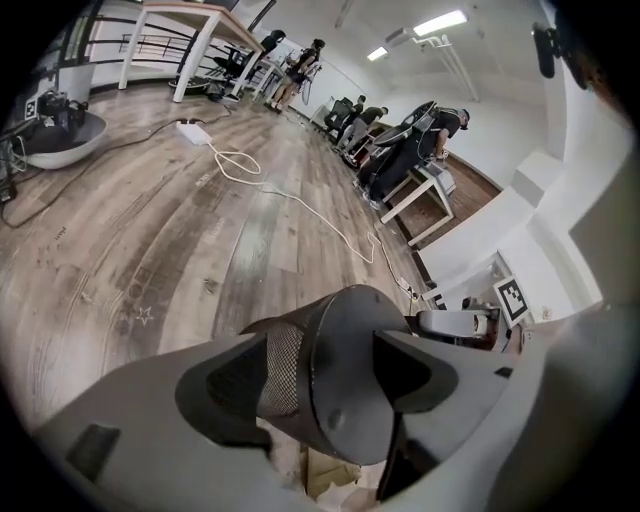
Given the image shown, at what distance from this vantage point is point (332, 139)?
3727 millimetres

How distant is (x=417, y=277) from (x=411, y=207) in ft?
4.539

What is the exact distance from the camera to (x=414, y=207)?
2178 millimetres

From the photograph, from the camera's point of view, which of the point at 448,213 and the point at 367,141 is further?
the point at 367,141

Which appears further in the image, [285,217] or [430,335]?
[285,217]

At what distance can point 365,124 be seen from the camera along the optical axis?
2.905m

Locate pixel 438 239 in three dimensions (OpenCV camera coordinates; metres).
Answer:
(1.443, -0.210, 1.577)

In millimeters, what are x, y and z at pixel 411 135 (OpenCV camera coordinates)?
(1013, -1360, 1268)

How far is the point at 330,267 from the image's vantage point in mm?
617

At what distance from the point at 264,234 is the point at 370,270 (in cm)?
60.5

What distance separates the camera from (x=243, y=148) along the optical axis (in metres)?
0.717

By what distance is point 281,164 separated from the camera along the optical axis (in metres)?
0.891

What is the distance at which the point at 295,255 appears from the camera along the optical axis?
0.529 m

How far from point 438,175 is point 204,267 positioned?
2467 millimetres

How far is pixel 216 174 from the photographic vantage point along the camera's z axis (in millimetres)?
486

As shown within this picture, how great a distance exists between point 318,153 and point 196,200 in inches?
74.60

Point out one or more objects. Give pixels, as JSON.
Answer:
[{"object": "white cable", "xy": [301, 203]}]

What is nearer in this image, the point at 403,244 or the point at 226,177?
the point at 226,177
